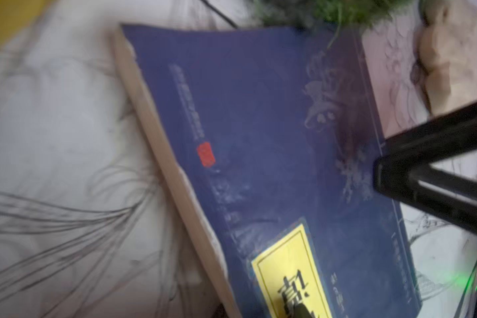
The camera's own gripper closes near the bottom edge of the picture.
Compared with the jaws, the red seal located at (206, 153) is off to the left.
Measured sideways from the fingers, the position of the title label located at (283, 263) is 0.8 centimetres to the right.
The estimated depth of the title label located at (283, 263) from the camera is 9.3 centimetres.
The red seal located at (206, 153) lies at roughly 7.8 centimetres from the camera.
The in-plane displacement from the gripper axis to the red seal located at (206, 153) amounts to 2.0 centimetres to the left and 6.3 centimetres up.
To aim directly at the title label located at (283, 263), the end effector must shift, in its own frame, up.
